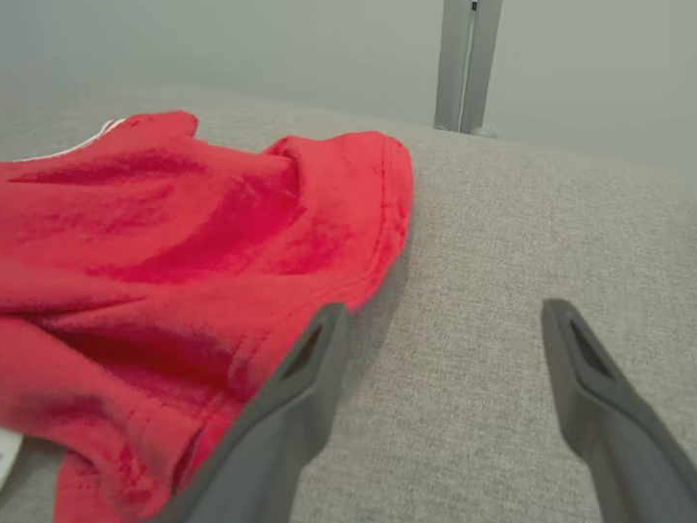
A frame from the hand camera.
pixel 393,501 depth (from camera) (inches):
5.9
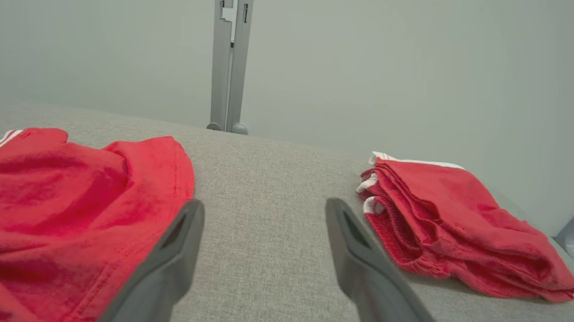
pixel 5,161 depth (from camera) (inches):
7.4
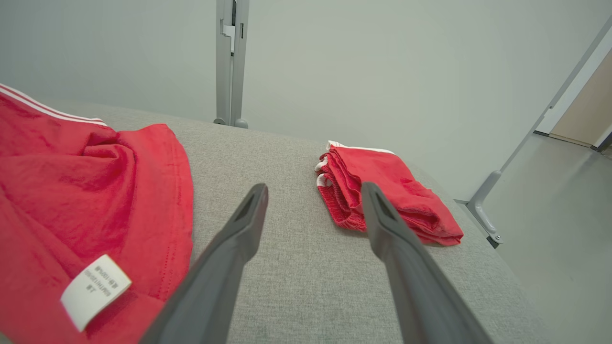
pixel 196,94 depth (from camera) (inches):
26.9
